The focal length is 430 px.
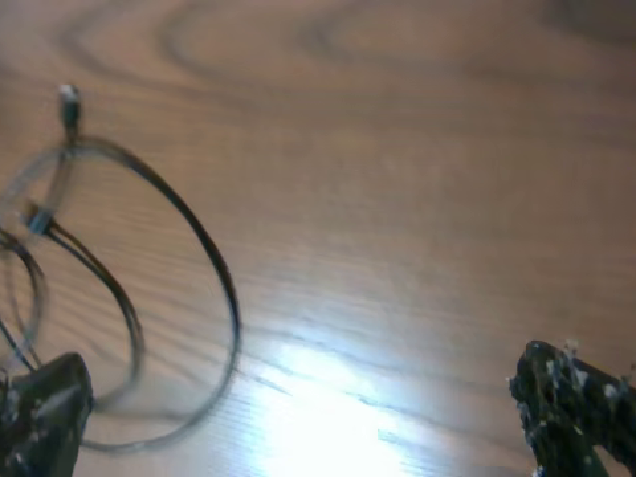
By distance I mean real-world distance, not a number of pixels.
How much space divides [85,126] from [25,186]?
0.266 ft

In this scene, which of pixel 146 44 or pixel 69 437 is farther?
pixel 146 44

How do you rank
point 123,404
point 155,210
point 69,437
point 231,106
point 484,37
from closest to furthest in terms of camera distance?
point 69,437
point 484,37
point 231,106
point 155,210
point 123,404

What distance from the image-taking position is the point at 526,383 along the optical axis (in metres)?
0.089

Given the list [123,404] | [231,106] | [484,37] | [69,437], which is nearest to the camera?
[69,437]

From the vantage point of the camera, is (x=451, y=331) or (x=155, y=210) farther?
(x=155, y=210)

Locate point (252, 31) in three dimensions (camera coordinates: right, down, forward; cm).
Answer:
(-4.3, -13.5, 27.7)

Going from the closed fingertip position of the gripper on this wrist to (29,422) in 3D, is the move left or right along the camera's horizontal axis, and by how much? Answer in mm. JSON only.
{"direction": "left", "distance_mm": 43}

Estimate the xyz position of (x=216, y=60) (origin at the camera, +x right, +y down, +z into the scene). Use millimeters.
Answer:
(-69, -121, 285)

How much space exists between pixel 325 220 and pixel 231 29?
0.465 ft

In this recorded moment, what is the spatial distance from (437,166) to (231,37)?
15.9 centimetres

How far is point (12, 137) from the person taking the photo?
0.342 meters

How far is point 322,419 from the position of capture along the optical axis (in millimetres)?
286

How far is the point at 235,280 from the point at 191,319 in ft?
0.158

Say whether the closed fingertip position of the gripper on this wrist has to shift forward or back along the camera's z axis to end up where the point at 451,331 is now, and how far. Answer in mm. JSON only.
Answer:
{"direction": "forward", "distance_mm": 165}

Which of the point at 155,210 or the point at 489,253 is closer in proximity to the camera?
the point at 489,253

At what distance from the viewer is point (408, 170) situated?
0.846ft

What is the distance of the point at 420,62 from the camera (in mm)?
251

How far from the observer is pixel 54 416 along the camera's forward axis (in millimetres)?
78

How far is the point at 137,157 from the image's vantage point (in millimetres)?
309

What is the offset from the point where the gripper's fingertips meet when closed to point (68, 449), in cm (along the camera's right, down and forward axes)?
(-4.3, 0.8, -1.3)

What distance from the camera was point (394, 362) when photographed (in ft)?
0.886

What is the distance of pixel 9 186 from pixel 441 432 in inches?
15.10

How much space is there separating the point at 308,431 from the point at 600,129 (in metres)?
0.248

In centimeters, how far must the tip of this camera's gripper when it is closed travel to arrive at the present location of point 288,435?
22.4

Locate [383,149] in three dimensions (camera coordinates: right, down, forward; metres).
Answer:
(0.039, -0.054, 0.261)

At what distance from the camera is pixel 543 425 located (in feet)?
0.278
